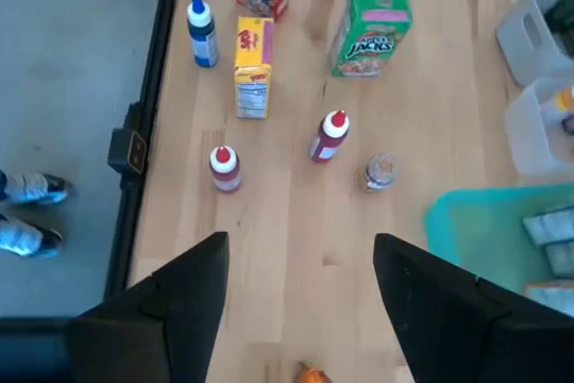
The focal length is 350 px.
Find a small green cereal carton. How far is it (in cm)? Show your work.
Pixel: (374, 26)
Edge pixels: (334, 38), (401, 38)
Size in the image = 401 - 334 = 67 px
Physical size ≈ 8.6 cm
Distance from the camera = focal length · physical size / size in the image = 350 · 8.6 / 67 = 44.9 cm
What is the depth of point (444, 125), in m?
0.509
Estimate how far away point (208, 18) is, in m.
0.424
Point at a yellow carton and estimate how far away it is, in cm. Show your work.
Pixel: (256, 27)
Edge pixels: (235, 66), (271, 68)
Size in the image = √((271 - 235)² + (68 - 66)²) = 36 px
Physical size ≈ 3.9 cm
Distance from the camera = focal length · physical size / size in the image = 350 · 3.9 / 36 = 37.9 cm
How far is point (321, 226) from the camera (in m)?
0.457
